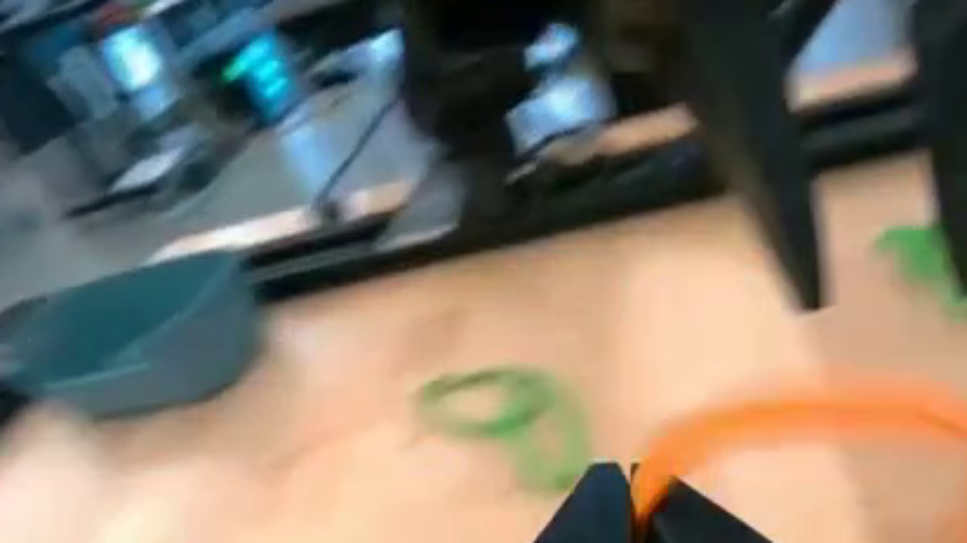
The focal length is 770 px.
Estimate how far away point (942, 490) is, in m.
0.274
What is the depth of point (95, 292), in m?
0.547
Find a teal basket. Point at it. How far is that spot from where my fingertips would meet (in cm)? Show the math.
Where the fingertips would meet: pixel (632, 511), depth ≈ 11.0 cm
Teal basket: pixel (191, 339), depth ≈ 45.5 cm
Forward = object depth - fingertip depth = 45.5 - 11.0 = 34.5 cm
Right of the fingertips ≈ -23.2 cm
Down from the fingertips ≈ -4.2 cm
Straight-line distance = √(forward² + right² + down²) = √(34.5² + (-23.2)² + (-4.2)²) = 41.8 cm
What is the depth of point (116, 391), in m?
0.474
